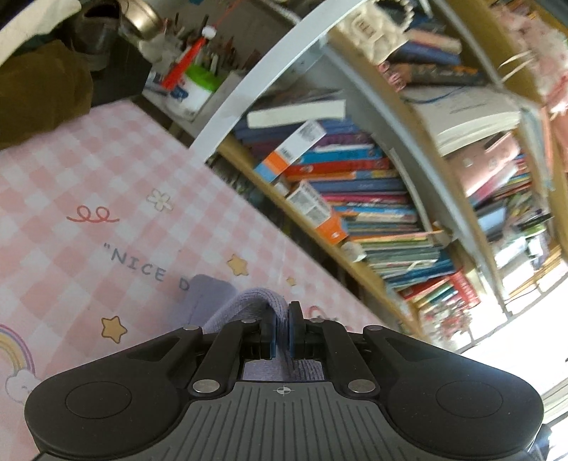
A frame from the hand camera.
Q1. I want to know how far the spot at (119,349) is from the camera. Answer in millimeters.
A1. 184 millimeters.

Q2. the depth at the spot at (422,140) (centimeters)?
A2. 39 centimeters.

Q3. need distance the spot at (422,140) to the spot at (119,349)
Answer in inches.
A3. 20 inches.

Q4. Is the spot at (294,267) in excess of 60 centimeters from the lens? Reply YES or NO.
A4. NO.

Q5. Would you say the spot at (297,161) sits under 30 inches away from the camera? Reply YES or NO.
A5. YES.

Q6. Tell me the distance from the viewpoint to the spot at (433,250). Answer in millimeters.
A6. 595 millimeters.

